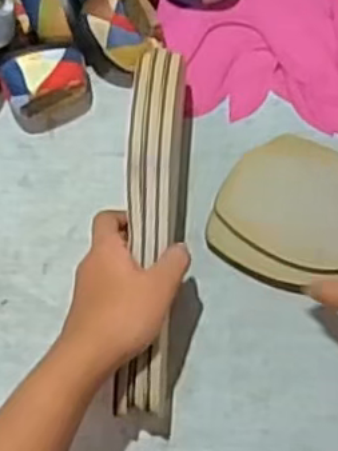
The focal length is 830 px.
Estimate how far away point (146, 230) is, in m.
0.54
